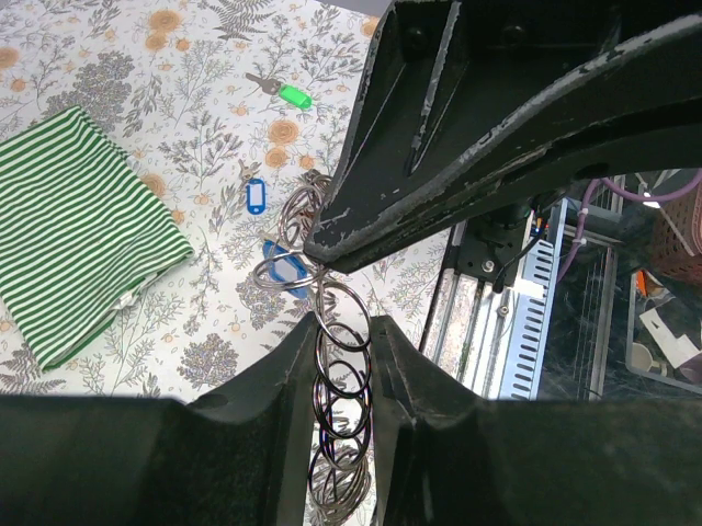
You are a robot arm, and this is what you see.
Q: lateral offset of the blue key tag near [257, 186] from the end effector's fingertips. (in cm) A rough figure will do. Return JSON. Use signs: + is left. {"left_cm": 11}
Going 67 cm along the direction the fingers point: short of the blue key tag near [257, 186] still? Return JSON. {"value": false}
